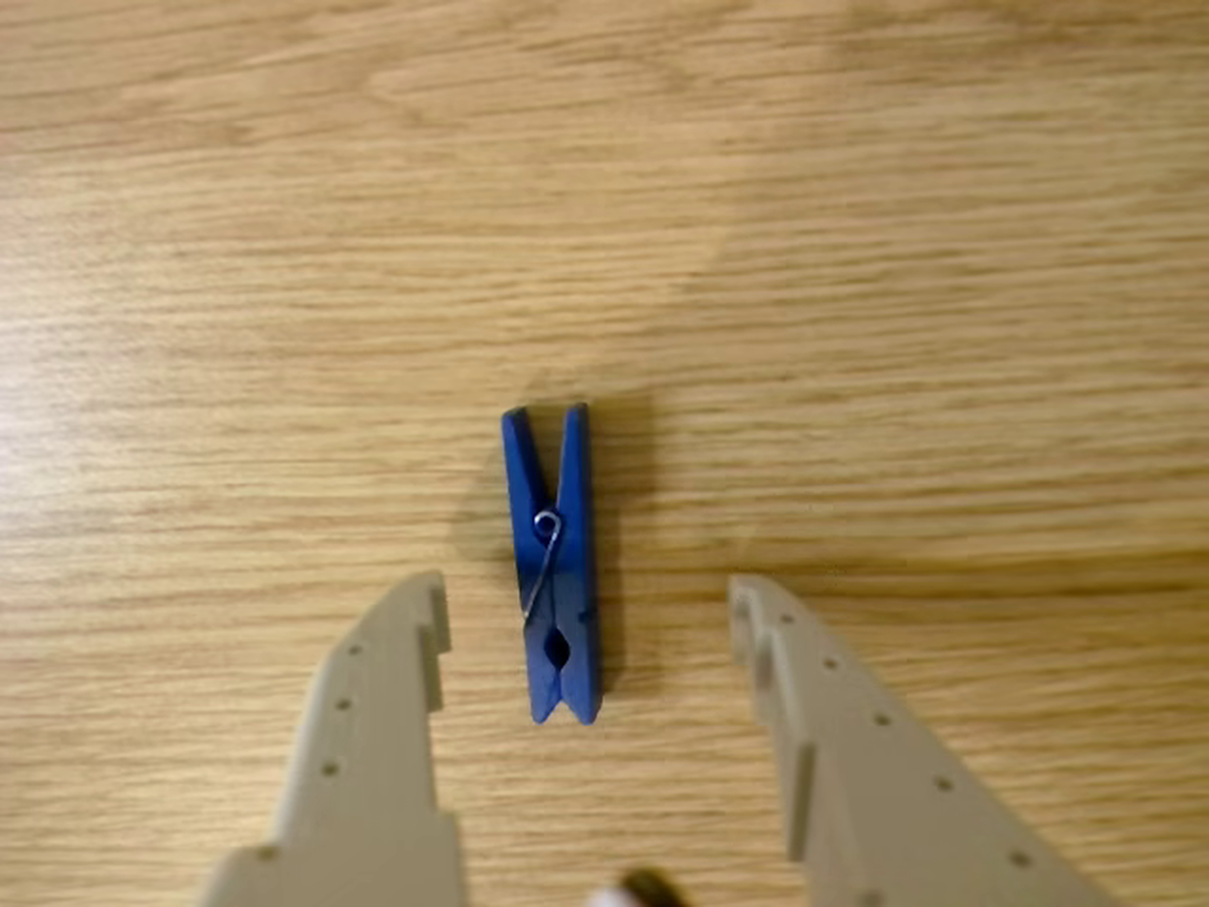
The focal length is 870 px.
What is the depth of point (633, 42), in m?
0.13
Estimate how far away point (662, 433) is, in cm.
13.6
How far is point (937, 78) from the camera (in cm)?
11.8
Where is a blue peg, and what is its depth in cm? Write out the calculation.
Pixel: (556, 564)
Opposite edges: (515, 569), (596, 564)
Size in the image = √((596 - 515)² + (569 - 564)²) = 81 px
Physical size ≈ 1.3 cm
Distance from the camera = focal length × physical size / size in the image = 870 × 1.3 / 81 = 14.0 cm
